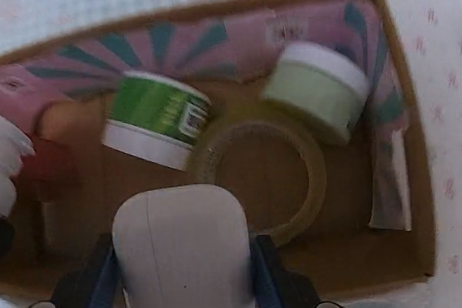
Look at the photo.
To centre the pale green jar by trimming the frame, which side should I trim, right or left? Left
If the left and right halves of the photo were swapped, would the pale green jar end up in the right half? No
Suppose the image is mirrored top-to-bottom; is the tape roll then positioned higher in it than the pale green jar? Yes
